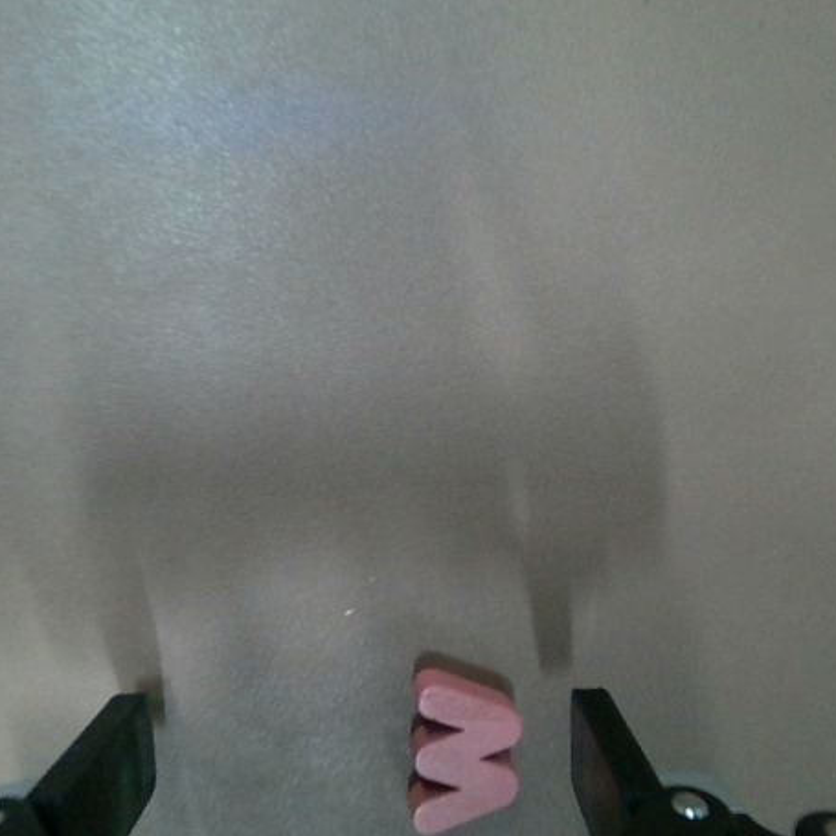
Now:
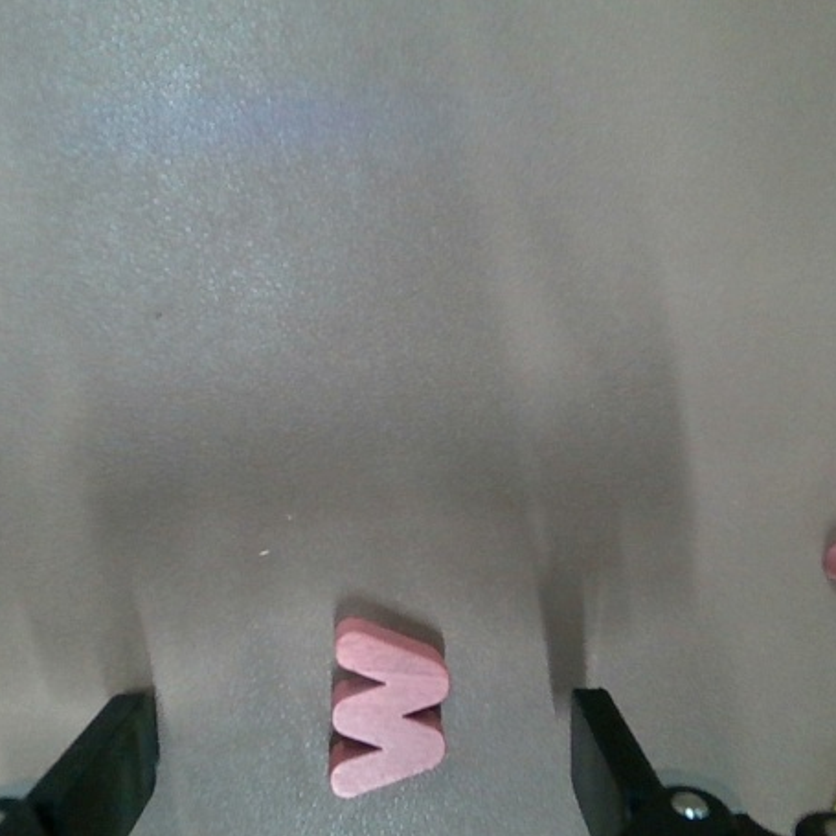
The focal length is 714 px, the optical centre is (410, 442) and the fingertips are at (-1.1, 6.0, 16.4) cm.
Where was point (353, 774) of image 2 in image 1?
[435, 813]
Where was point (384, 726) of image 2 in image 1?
[463, 769]
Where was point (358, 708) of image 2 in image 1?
[438, 754]
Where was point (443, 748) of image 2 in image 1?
[516, 787]
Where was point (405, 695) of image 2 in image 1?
[481, 740]
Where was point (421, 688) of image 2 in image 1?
[496, 733]
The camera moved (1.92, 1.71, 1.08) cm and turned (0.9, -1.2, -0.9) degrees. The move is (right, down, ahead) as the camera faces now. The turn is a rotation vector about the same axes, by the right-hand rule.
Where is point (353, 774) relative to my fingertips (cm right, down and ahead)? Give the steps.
Same point in image 1: (435, 813)
Lens distortion: small
Without the rotation = (435, 813) rotated by (-0.9, 1.2, 0.9) degrees = (444, 828)
Parallax in x = 444 − 353 = 91 px
Pixels from centre = 444 − 410 = 34 px
Depth = (focal length × move right − pixels from centre × move ahead) / parallax = (714 × 1.92 − 34 × 1.08) / 91 = (1370.88 − 36.72) / 91 = 1334.16 / 91 = 14.7 cm
Right of the camera = (x − centre x) × depth / focal length = (353 − 410) × 14.7 / 714 = -1.2 cm
Down from the camera = (y − centre y) × depth / focal length = (774 − 442) × 14.7 / 714 = 6.8 cm
From the fingertips = (right, down, depth) − fingertips = (-1.2, 6.8, 14.7) − (-1.1, 6.0, 16.4) = (-0.1, 0.8, -1.7) cm
Between the fingers? yes
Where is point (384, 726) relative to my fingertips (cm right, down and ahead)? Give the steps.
Same point in image 1: (463, 769)
Lens distortion: small
Without the rotation = (463, 769) rotated by (-0.9, 1.2, 0.9) degrees = (473, 784)
Parallax in x = 473 − 384 = 89 px
Pixels from centre = 473 − 410 = 63 px
Depth = (focal length × move right − pixels from centre × move ahead) / parallax = (714 × 1.92 − 63 × 1.08) / 89 = (1370.88 − 68.04) / 89 = 1302.84 / 89 = 14.6 cm
Right of the camera = (x − centre x) × depth / focal length = (384 − 410) × 14.6 / 714 = -0.5 cm
Down from the camera = (y − centre y) × depth / focal length = (726 − 442) × 14.6 / 714 = 5.8 cm
From the fingertips = (right, down, depth) − fingertips = (-0.5, 5.8, 14.6) − (-1.1, 6.0, 16.4) = (0.6, -0.2, -1.8) cm
Between the fingers? yes
